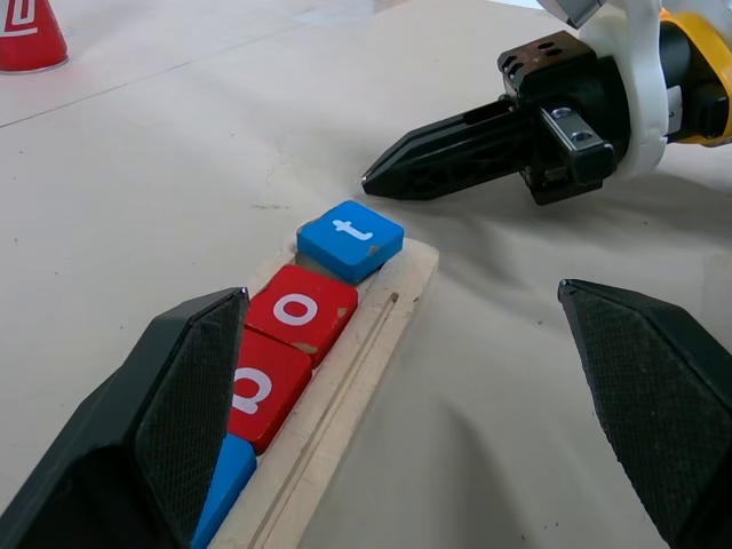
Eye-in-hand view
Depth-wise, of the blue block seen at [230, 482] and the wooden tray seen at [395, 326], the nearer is the blue block.
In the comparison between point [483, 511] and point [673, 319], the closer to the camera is point [673, 319].
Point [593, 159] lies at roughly 5.9 in from the camera.
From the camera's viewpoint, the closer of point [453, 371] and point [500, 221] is point [453, 371].
